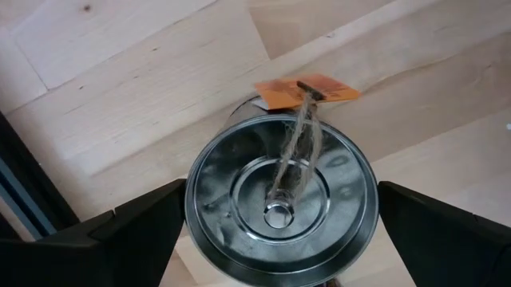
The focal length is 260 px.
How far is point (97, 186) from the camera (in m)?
0.200
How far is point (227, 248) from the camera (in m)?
0.109
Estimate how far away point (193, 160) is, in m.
0.191
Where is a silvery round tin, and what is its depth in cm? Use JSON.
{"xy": [277, 244], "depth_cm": 10.7}
